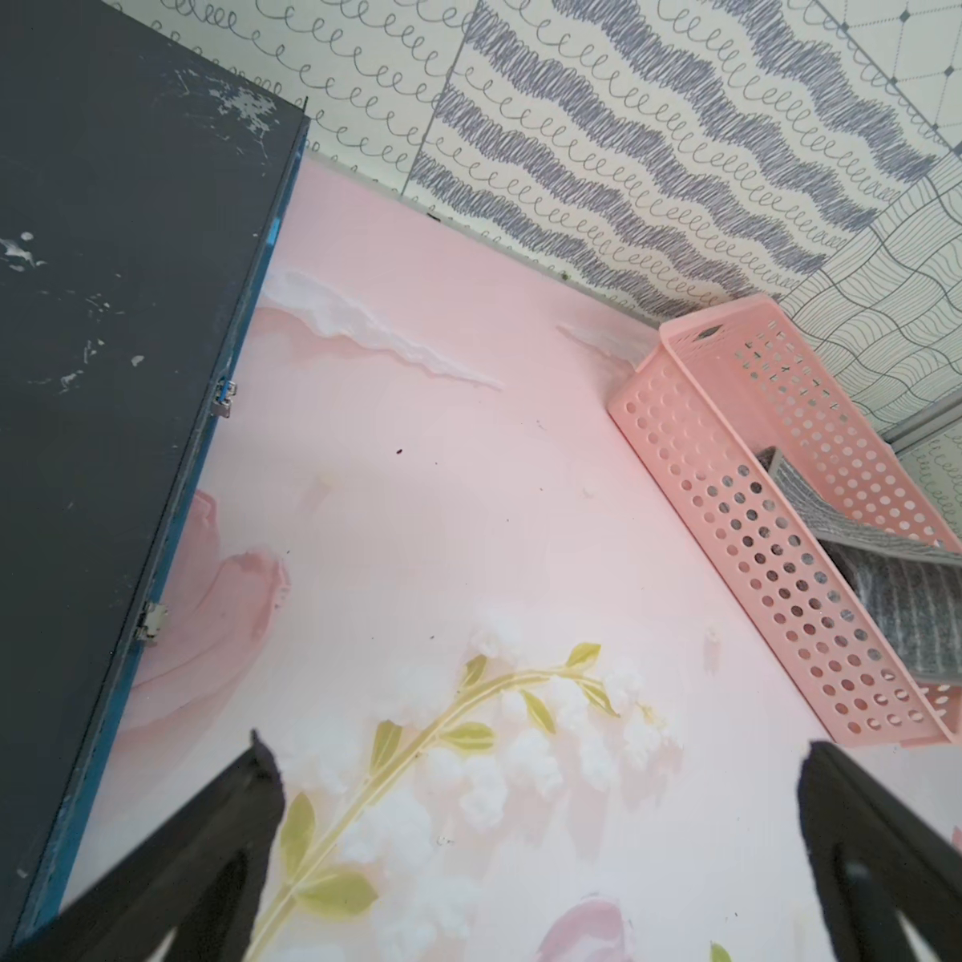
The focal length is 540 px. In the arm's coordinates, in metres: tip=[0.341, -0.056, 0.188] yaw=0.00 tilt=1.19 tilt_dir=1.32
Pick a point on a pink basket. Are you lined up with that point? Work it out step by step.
Pink basket: pixel (707, 412)
Where the gripper would land, going straight down: (313, 849)
Offset right in the image: about 0.203 m
Offset up in the image: about 0.255 m
Image right, in the arm's axes = (cos(yaw), sin(yaw)) = (cos(0.00), sin(0.00)) = (1.000, 0.000)
Image up, in the arm's axes = (-sin(yaw), cos(yaw)) = (0.000, 1.000)
Move = offset right * image right + offset up * image up = 0.203 * (1.000, 0.000) + 0.255 * (0.000, 1.000) = (0.203, 0.255) m
Target = tip + move = (0.341, -0.056) + (0.203, 0.255) = (0.544, 0.199) m
Distance to move = sqrt(0.203^2 + 0.255^2) = 0.326 m
Lined up (within 0.02 m)? 0.326 >= 0.02, so no
